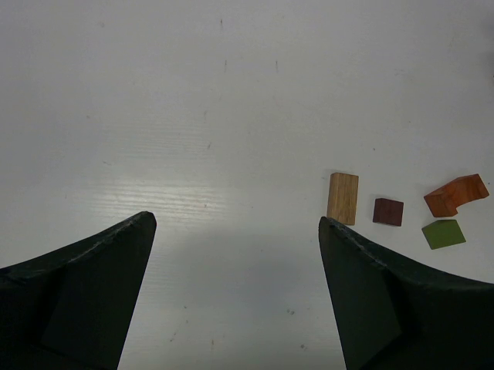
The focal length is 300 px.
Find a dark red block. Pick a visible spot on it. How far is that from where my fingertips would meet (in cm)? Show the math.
Where the fingertips would meet: at (234, 221), depth ≈ 14.9 cm
Dark red block: at (388, 211), depth ≈ 35.8 cm
Ahead = object depth - fingertip depth = 35.8 - 14.9 = 20.9 cm
Right of the fingertips ≈ 17.4 cm
Down from the fingertips ≈ 1.2 cm
Straight-line distance = sqrt(ahead^2 + right^2 + down^2) = sqrt(20.9^2 + 17.4^2 + 1.2^2) = 27.2 cm
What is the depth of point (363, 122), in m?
0.382
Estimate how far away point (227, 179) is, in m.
0.352
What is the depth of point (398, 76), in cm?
39.7
